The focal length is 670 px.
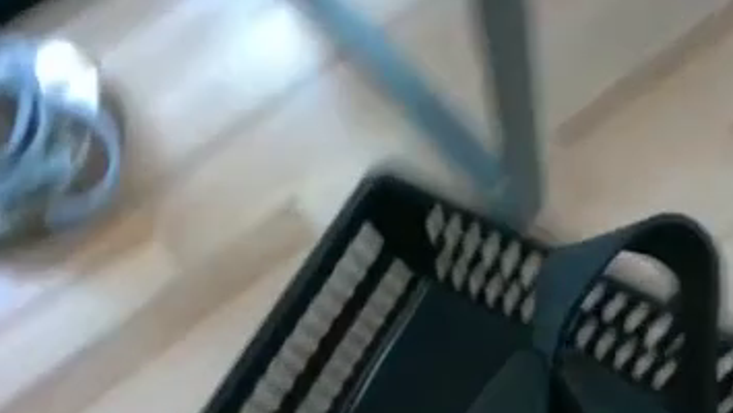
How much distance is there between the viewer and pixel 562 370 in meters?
0.090

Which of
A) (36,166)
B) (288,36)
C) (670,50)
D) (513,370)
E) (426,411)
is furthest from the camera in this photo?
(288,36)

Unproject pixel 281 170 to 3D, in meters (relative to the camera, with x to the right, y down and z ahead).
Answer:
(-0.033, -0.014, 0.290)

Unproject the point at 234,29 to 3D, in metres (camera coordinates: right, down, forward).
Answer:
(-0.059, -0.082, 0.335)

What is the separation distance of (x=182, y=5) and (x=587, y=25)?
0.196m

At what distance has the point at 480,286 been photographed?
220 mm

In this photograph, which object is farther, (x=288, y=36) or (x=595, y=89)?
(x=288, y=36)

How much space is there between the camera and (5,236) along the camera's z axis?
0.302 m

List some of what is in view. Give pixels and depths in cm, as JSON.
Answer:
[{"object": "black basket", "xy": [339, 364], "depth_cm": 22.3}]

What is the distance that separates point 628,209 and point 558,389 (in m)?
0.170

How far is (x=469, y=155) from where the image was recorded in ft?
0.872

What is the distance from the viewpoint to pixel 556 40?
11.01 inches

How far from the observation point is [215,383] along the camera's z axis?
255 mm

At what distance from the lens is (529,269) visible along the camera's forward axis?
19.5 cm

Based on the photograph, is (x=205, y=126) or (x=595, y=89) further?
(x=205, y=126)

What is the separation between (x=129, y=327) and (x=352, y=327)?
0.102 meters

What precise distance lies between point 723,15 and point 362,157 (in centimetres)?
16.1

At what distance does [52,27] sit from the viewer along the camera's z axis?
1.213ft
